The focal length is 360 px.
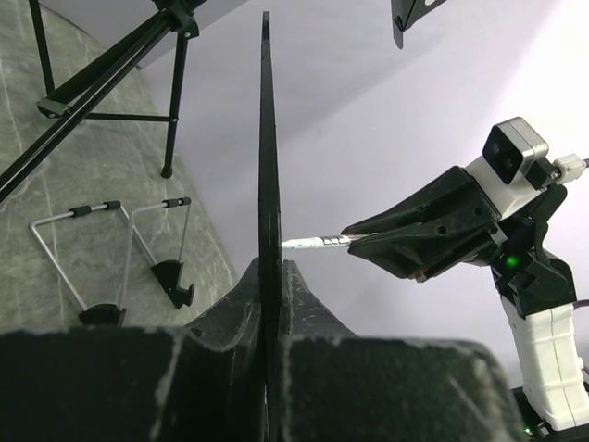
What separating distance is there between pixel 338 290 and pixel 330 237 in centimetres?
50.4

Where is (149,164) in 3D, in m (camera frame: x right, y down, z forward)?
(-0.255, -0.100, 0.636)

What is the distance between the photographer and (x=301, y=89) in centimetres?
76.7

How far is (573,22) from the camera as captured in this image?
690 millimetres

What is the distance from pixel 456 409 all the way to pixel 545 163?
0.318 metres

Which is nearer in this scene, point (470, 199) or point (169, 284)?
point (470, 199)

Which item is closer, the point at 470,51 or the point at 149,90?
the point at 470,51

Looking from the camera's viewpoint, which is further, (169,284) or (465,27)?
(465,27)

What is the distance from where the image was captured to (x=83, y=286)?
14.96 inches

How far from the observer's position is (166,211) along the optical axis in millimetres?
614

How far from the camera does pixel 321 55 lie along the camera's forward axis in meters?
0.757

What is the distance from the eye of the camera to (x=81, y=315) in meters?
0.357

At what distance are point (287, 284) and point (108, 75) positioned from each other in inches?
12.52

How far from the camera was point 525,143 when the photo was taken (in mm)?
284

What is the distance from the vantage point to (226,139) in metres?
0.798

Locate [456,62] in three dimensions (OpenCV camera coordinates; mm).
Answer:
(323, -317, 722)

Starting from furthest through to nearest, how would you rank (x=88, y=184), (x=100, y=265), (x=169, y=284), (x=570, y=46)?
(x=570, y=46) > (x=169, y=284) > (x=88, y=184) > (x=100, y=265)

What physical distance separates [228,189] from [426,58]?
492mm

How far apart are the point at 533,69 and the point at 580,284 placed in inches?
16.95

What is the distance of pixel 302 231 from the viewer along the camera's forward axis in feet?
2.579

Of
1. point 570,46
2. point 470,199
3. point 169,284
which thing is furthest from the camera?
point 570,46

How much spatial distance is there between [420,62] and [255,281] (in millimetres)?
755

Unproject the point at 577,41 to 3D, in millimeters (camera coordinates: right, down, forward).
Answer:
(540, -343, 690)
